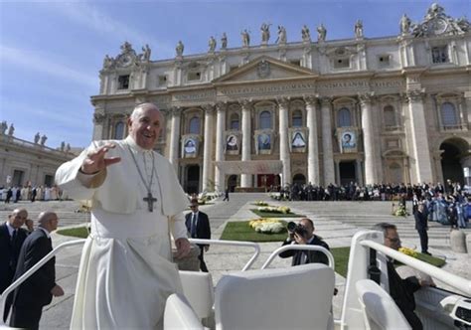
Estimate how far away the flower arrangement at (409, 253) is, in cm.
516.8
